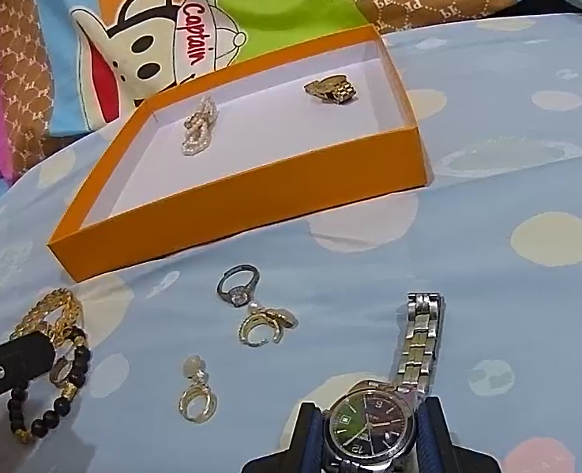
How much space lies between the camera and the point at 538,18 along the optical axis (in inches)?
14.54

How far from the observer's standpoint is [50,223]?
366 millimetres

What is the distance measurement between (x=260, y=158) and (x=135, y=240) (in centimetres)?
9.8

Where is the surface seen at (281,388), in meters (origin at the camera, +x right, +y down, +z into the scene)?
(-0.004, 0.053, 0.166)

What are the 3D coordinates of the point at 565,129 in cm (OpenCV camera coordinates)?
(14.0, -6.0, 22.3)

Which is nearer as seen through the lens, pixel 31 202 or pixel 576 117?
pixel 576 117

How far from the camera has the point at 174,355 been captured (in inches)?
7.86

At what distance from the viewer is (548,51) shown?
305mm

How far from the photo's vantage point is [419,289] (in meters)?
0.18

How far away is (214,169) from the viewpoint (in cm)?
31.8

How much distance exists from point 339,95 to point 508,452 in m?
0.26

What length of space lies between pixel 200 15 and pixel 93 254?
37.6 centimetres

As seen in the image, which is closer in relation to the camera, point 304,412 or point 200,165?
point 304,412

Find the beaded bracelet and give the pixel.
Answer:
[53,399]

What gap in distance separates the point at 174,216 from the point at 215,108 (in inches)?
7.10

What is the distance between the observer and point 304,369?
0.17m

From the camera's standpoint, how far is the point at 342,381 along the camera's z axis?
6.26 inches
